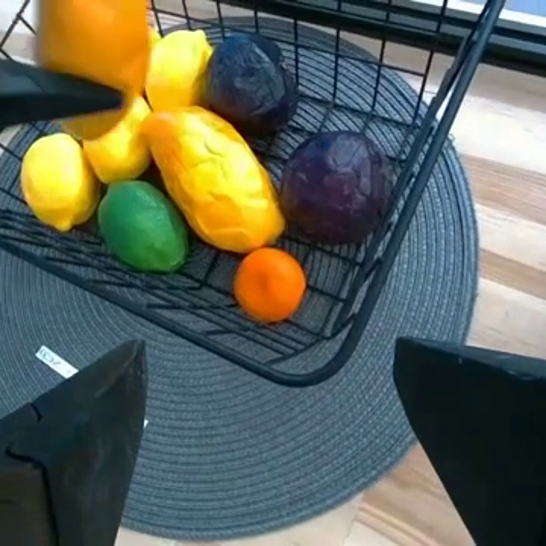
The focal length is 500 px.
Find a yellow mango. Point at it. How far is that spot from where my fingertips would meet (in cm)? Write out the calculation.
Where the fingertips would meet: pixel (276, 358), depth ≈ 10.9 cm
Yellow mango: pixel (211, 179), depth ≈ 29.4 cm
Ahead = object depth − fingertip depth = 29.4 − 10.9 = 18.5 cm
Right of the fingertips ≈ -2.1 cm
Down from the fingertips ≈ -7.5 cm
Distance = √(ahead² + right² + down²) = √(18.5² + (-2.1)² + (-7.5)²) = 20.1 cm
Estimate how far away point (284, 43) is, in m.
0.373
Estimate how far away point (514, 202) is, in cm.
30.5
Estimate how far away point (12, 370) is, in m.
0.358
